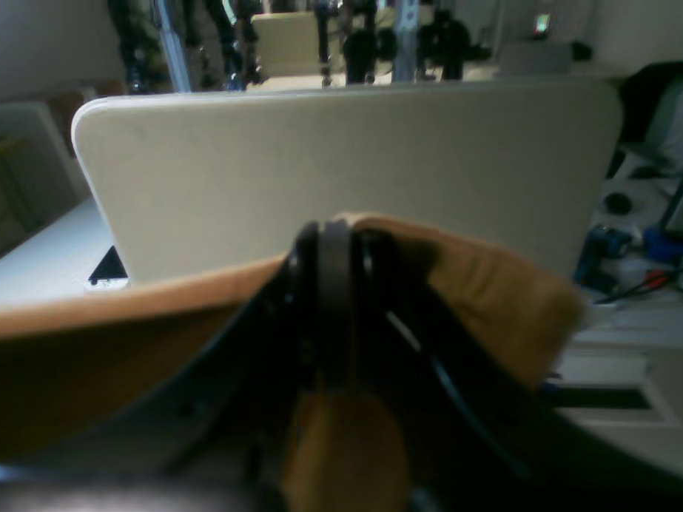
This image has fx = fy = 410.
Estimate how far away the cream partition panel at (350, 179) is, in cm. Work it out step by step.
True span ≈ 73.7 cm
Edges: (88, 182), (603, 177)
Apparent span = √((603 - 88)² + (182 - 177)²) = 515 px
Depth = focal length × true span / apparent span = 410 × 73.7 / 515 = 58.7 cm
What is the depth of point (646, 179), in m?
1.306
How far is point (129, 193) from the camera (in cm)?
59.9
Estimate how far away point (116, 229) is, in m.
0.639
